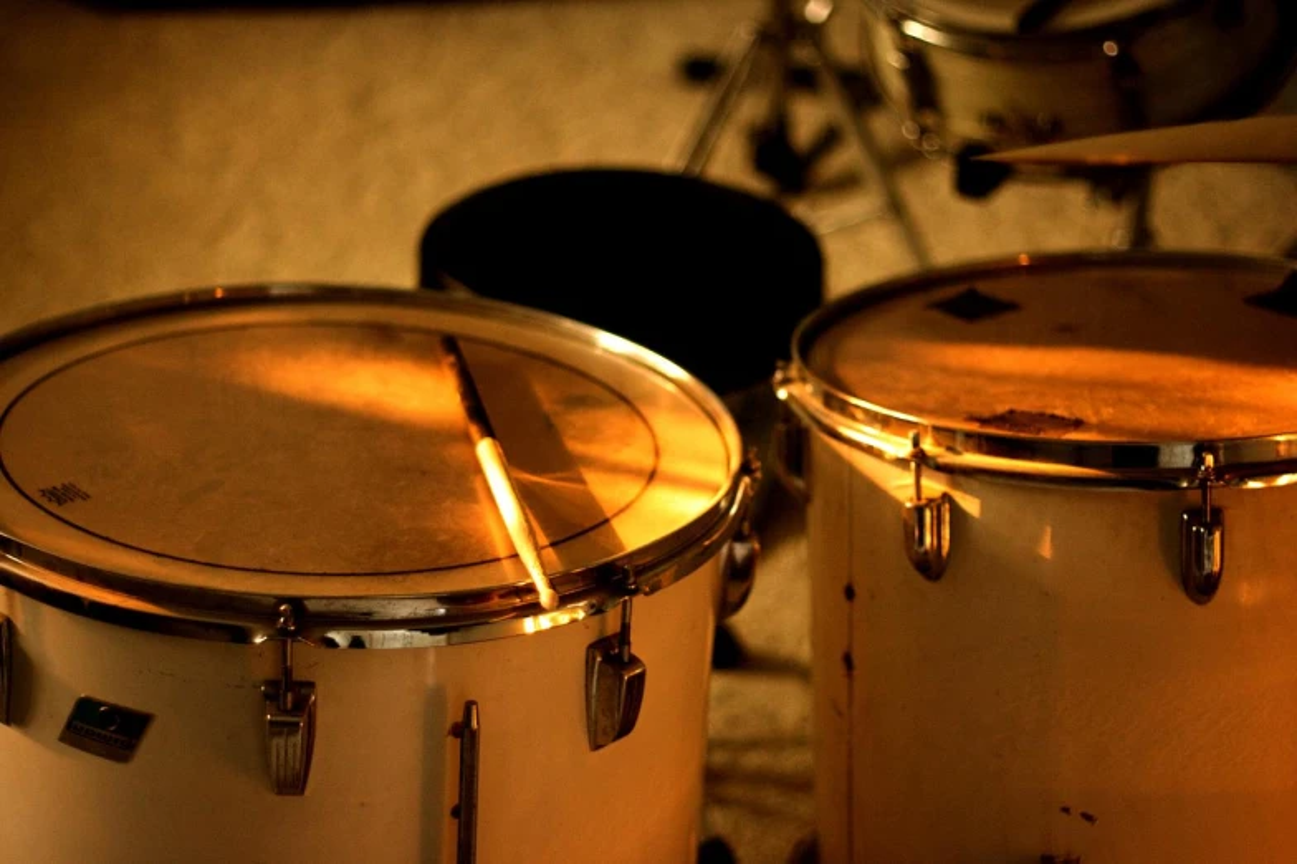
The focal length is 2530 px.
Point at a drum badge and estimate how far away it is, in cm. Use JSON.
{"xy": [105, 729], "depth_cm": 125.3}
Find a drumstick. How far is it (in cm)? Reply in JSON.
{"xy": [498, 472], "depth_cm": 135.4}
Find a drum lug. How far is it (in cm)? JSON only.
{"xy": [290, 719], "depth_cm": 122.3}
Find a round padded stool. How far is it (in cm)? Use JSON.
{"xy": [647, 277], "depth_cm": 196.0}
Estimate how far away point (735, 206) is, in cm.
207.4
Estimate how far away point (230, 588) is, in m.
1.232
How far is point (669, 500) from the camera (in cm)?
137.4
